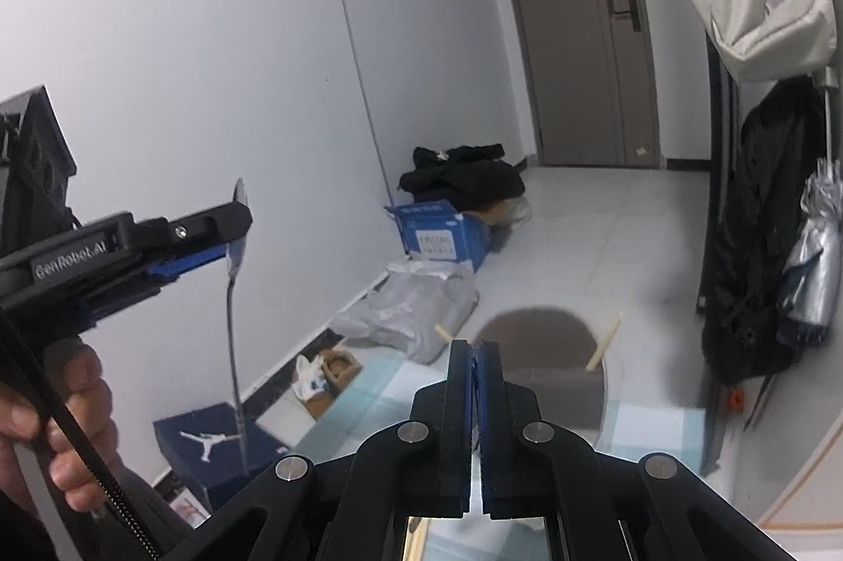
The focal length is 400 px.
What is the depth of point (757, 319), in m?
0.423
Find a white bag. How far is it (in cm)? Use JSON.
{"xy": [764, 42], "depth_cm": 29.1}
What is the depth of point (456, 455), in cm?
7.6
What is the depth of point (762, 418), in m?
0.544
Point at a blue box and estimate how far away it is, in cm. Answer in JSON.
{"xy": [434, 229], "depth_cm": 149.9}
